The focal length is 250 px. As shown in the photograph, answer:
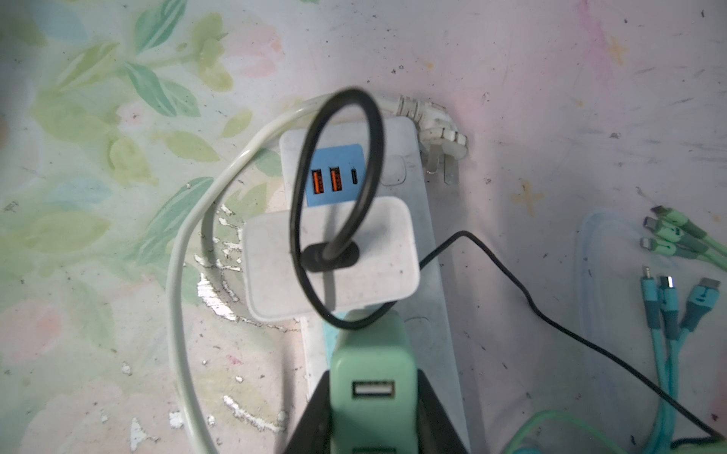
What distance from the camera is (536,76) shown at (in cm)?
19.1

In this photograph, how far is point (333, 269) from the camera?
3.02 inches

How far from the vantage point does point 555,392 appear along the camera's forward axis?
166 millimetres

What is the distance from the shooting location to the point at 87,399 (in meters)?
0.148

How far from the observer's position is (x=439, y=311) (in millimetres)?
137

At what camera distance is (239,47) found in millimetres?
178

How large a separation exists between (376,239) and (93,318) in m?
0.188

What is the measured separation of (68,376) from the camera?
0.488 ft

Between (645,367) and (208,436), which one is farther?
(645,367)

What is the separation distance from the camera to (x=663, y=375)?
0.169 m

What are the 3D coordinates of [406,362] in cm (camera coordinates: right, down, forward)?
(1.0, 3.3, 7.3)

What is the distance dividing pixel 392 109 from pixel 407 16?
71 mm

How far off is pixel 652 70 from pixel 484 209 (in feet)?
0.575

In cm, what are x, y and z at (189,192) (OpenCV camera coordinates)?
(-11.6, -2.7, 16.5)

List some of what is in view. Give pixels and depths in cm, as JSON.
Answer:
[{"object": "mint-green USB charger plug", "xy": [370, 350], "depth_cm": 7.5}, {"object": "white power strip", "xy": [428, 274], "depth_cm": 13.9}]

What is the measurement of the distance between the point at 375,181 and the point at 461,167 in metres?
0.138

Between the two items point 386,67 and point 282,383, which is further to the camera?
point 386,67

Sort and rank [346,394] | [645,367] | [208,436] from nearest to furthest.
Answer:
[346,394] < [208,436] < [645,367]
